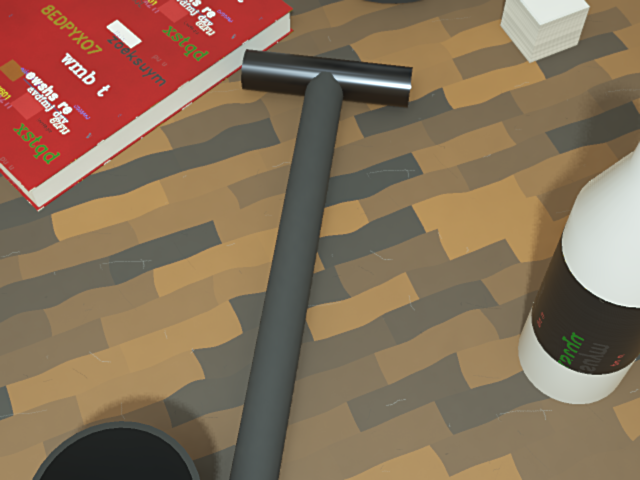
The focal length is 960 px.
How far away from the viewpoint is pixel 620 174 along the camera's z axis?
396 millimetres

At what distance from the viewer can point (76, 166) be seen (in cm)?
59.2

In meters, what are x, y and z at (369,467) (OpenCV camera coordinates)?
(0.026, 0.121, 0.506)

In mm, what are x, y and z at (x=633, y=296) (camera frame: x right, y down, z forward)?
(137, 25, 419)

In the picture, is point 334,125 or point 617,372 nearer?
point 617,372

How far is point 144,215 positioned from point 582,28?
332mm

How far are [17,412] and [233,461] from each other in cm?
12.7

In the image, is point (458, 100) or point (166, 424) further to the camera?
point (458, 100)

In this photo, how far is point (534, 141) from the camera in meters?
0.619

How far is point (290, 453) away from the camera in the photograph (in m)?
0.510

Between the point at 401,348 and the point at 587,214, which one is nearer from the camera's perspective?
the point at 587,214

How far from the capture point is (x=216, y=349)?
0.542 meters

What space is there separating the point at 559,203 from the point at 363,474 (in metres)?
0.213

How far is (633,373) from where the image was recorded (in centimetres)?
53.5

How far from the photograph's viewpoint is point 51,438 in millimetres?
515

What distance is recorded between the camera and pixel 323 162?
58.3 cm

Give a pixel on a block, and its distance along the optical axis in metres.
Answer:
[544, 25], 0.625 metres

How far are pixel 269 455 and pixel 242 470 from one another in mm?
16
